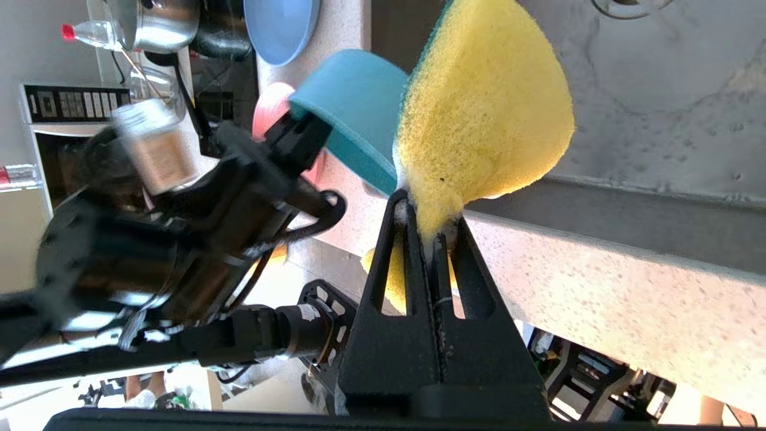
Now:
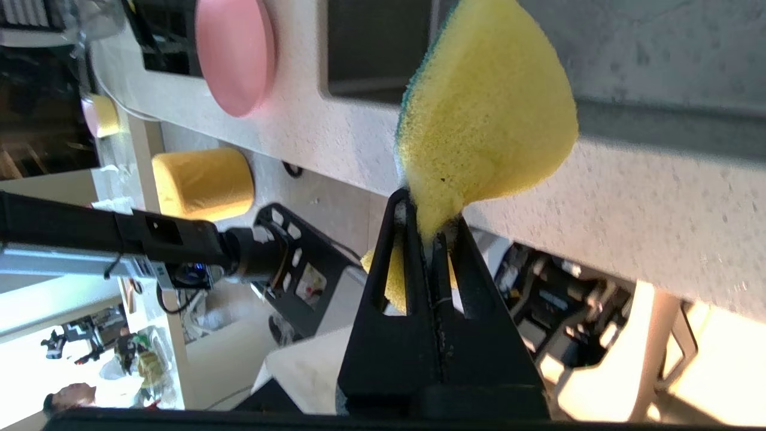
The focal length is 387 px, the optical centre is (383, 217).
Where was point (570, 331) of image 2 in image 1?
[614, 396]
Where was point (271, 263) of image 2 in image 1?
[318, 339]
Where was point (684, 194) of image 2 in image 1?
[712, 305]
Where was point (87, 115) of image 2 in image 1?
hidden
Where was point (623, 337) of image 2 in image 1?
[672, 406]
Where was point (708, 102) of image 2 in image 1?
[729, 194]
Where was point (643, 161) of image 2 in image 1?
[670, 273]
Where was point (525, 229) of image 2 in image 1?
[563, 325]
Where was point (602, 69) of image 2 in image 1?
[624, 161]
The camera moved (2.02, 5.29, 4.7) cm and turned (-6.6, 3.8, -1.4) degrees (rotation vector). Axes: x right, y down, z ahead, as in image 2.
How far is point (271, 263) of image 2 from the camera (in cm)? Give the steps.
Same point in image 1: (318, 339)
Lens distortion: small
Without the rotation = (318, 339) rotated by (6.6, -3.8, 1.4) degrees = (291, 291)
Disparity in y = 291 - 263 = 28 px
Pixels from centre = 291 - 217 = 74 px
Depth = (focal length * move down - pixels from centre * move ahead) / disparity = (387 * 5.29 - 74 * 4.7) / 28 = (2047.23 - 347.8) / 28 = 1699.43 / 28 = 60.7 cm
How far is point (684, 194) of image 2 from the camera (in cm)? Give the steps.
Same point in image 1: (712, 305)
Lens distortion: small
Without the rotation = (712, 305) rotated by (6.6, -3.8, 1.4) degrees = (663, 263)
Disparity in y = 263 - 194 = 69 px
Pixels from centre = 263 - 217 = 46 px
Depth = (focal length * move down - pixels from centre * move ahead) / disparity = (387 * 5.29 - 46 * 4.7) / 69 = (2047.23 - 216.2) / 69 = 1831.03 / 69 = 26.5 cm
